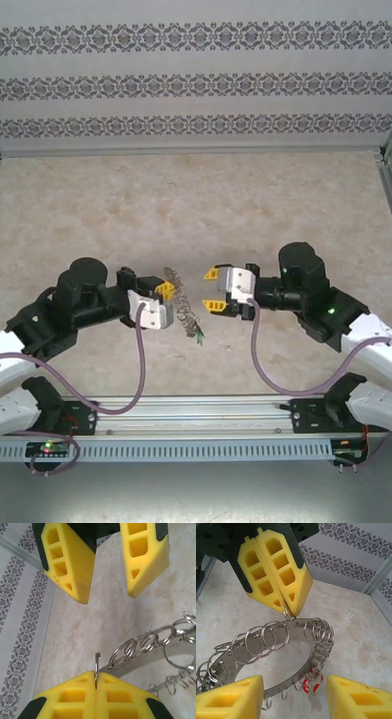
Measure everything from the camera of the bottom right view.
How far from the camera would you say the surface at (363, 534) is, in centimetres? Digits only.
65.9
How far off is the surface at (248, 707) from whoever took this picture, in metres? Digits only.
0.068
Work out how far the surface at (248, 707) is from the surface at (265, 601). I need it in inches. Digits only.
3.1
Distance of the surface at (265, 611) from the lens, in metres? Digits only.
0.458
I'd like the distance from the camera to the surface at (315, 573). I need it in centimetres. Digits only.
76.6
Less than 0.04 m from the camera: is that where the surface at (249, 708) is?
No
